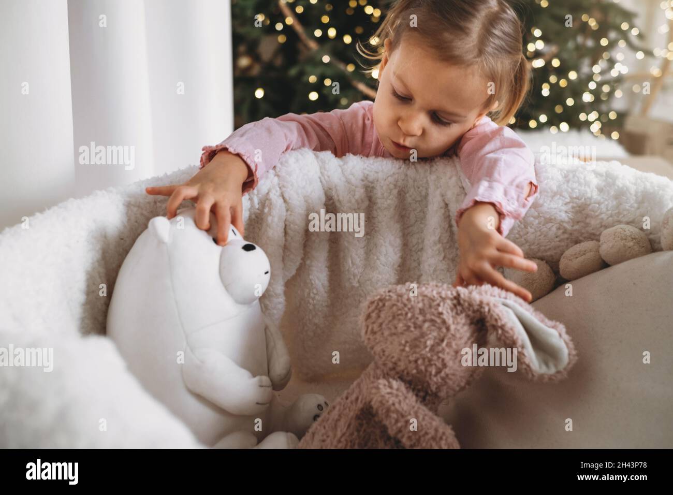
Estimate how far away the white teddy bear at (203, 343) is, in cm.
63.8
